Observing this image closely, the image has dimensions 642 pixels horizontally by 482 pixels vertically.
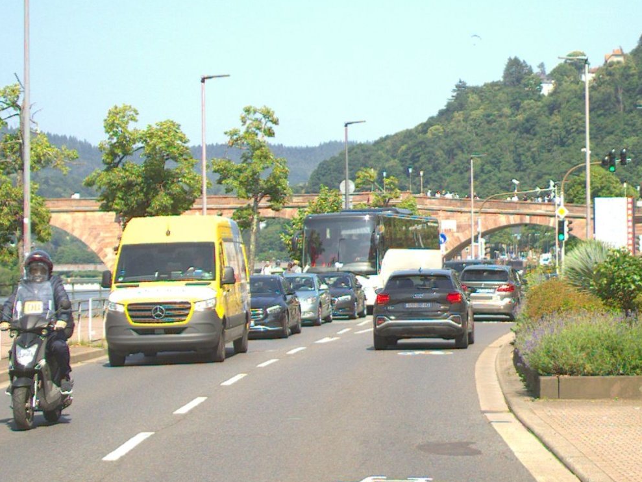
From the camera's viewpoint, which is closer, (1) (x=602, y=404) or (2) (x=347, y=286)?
(1) (x=602, y=404)

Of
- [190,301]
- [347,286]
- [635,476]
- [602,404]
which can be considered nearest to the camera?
[635,476]

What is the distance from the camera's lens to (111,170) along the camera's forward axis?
68.1 m

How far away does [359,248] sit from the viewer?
7419 cm

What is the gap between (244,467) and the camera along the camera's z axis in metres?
16.7

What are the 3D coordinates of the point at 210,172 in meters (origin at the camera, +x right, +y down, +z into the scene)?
(-3.34, -2.06, 67.34)

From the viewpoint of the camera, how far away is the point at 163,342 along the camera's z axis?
123 feet

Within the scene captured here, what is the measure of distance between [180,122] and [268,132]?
1235cm

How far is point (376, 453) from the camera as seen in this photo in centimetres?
1797

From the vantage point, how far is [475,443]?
19268 mm

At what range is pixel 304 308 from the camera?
169 ft

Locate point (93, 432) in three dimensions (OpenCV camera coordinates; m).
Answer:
(-2.09, 1.74, 20.49)

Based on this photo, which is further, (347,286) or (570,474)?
(347,286)

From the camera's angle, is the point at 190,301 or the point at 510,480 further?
the point at 190,301

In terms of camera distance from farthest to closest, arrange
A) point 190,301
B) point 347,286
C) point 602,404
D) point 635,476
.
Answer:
1. point 347,286
2. point 190,301
3. point 602,404
4. point 635,476

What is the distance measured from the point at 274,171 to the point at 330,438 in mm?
59884

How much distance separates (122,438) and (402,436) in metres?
2.55

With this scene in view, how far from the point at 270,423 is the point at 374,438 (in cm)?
223

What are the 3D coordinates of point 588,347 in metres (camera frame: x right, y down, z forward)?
(2.96, 1.17, 24.50)

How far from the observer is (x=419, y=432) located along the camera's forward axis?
67.4ft

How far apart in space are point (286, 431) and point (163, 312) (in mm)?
17498

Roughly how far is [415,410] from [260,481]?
8221mm

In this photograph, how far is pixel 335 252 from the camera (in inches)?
2903
